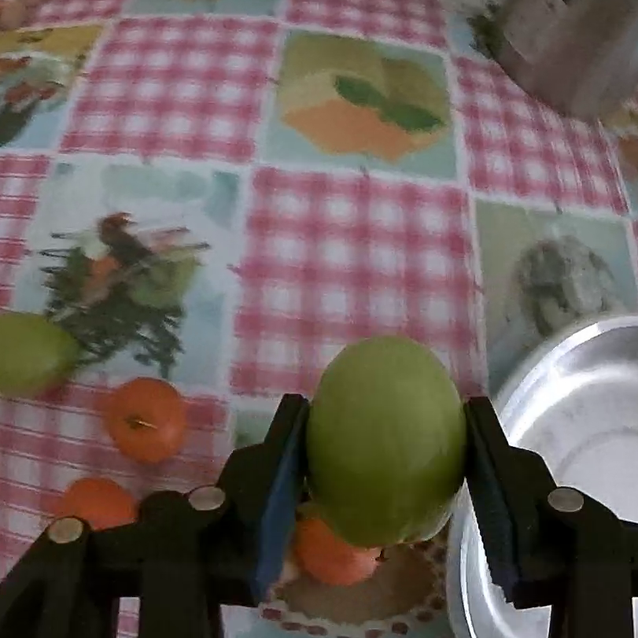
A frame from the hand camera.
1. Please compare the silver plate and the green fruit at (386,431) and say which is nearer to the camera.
The green fruit.
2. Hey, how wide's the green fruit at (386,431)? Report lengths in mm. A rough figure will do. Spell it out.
Thirty-four millimetres.
